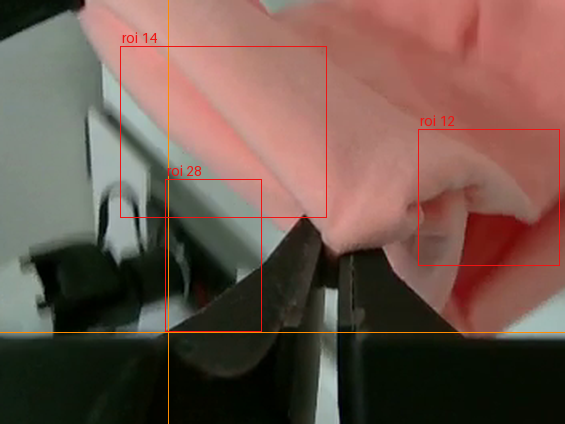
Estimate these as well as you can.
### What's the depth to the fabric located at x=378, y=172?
5.6 in

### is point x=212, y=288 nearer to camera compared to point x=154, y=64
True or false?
false

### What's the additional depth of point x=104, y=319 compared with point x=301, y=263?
19.5 in

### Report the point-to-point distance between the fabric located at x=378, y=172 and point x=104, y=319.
20.1 in

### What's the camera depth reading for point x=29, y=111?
32.0 in

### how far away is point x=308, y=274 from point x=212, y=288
21.5 in

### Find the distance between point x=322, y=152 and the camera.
5.9 in

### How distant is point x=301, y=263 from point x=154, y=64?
5.0 in

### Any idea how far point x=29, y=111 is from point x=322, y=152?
29.4 in

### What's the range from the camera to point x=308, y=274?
4.2 in

